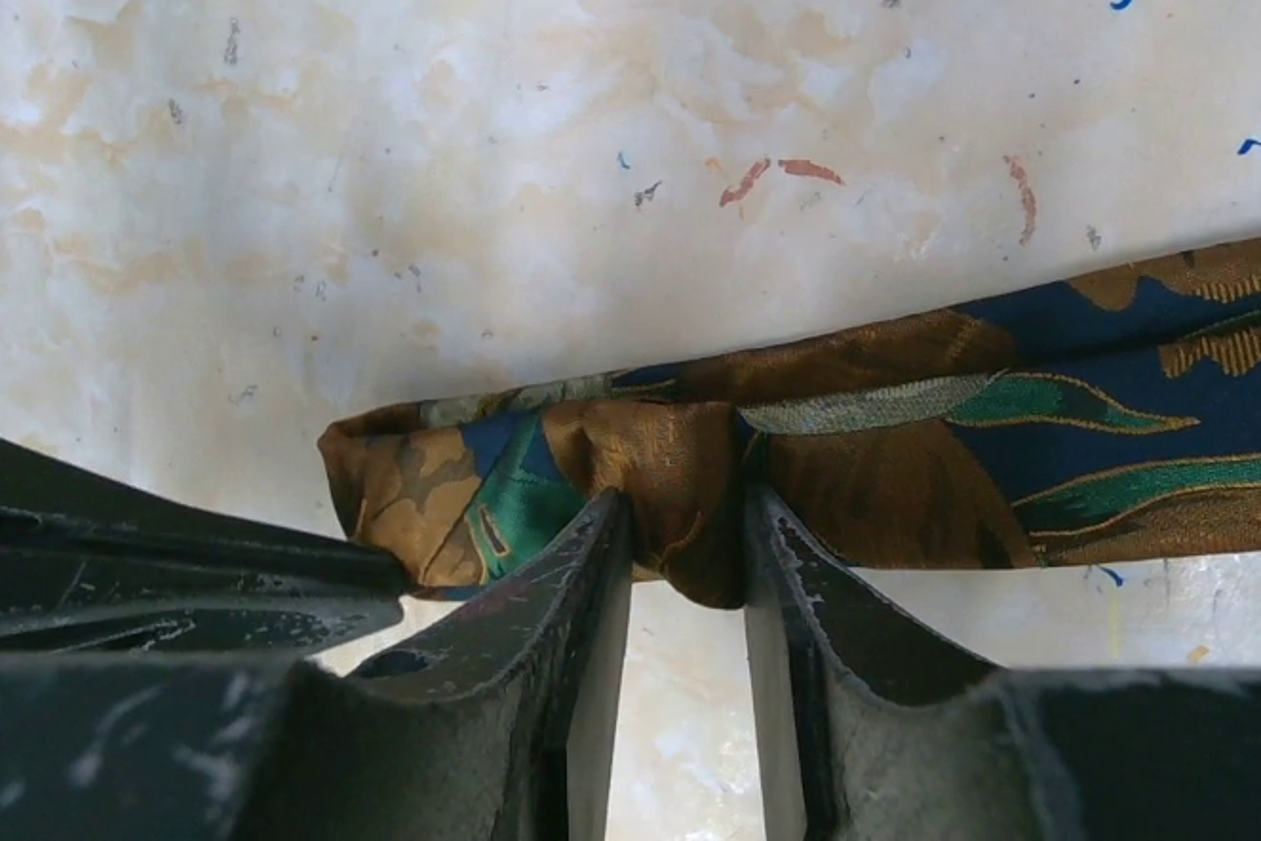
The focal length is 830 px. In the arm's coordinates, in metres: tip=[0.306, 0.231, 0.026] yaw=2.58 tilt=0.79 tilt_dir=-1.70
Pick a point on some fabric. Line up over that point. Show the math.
Fabric: pixel (1231, 398)
Going straight down, the gripper lands at: (686, 503)
Offset right in the picture ≈ 0.083 m
Offset up in the picture ≈ 0.025 m
Picture right, in the arm's axes = (cos(yaw), sin(yaw)) = (cos(2.58), sin(2.58)) = (-0.846, 0.533)
Picture up, in the arm's axes = (-sin(yaw), cos(yaw)) = (-0.533, -0.846)
Move = offset right × picture right + offset up × picture up = 0.083 × (-0.846, 0.533) + 0.025 × (-0.533, -0.846) = (-0.084, 0.023) m
Goal = tip + move = (0.306, 0.231) + (-0.084, 0.023) = (0.222, 0.254) m
Distance to move = √((-0.084)² + 0.023²) = 0.087 m
Already lined up (within 0.02 m)? 0.087 ≥ 0.02, so no
